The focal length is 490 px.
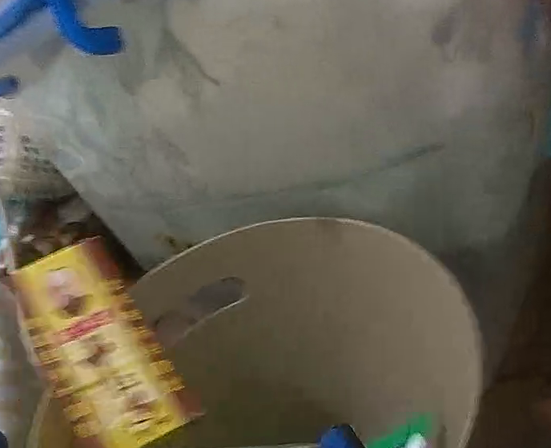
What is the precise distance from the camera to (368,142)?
0.767ft

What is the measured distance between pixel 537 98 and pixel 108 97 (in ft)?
0.94

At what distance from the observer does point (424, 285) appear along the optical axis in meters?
0.22

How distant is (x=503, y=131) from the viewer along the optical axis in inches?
9.54

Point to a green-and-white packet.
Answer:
[396, 438]

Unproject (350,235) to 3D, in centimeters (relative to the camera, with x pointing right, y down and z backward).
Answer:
(3.9, 0.5, -25.9)

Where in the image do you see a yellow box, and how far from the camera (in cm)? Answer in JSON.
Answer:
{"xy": [107, 350], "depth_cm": 23.9}

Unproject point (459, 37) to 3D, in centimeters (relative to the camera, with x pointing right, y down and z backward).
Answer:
(8.1, -8.1, -19.2)

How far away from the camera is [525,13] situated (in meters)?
0.26

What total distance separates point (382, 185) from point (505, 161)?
0.256ft

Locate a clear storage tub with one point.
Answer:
(283,102)

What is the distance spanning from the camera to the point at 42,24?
0.22m

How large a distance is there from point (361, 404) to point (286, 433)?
2.63 inches

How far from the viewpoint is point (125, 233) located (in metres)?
0.45

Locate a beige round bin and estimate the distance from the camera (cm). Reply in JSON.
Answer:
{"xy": [396, 278], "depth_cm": 24.1}

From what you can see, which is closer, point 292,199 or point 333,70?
point 333,70

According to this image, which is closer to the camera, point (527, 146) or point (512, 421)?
point (527, 146)

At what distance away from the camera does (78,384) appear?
0.23m

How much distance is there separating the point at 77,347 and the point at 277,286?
12.3 centimetres

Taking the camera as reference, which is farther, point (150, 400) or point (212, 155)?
point (212, 155)

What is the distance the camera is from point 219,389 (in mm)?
312
